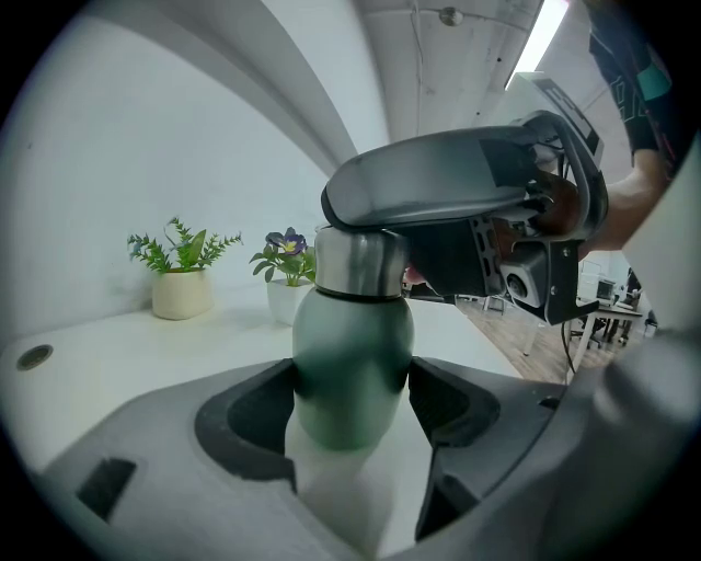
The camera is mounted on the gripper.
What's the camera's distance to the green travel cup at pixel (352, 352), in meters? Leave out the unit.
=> 0.063
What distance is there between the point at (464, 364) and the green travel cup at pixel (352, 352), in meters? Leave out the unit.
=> 0.203
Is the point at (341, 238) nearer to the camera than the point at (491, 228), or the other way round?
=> point at (341, 238)
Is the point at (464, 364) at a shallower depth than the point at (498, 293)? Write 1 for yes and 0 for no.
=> 0
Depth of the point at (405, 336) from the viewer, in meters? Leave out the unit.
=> 0.072
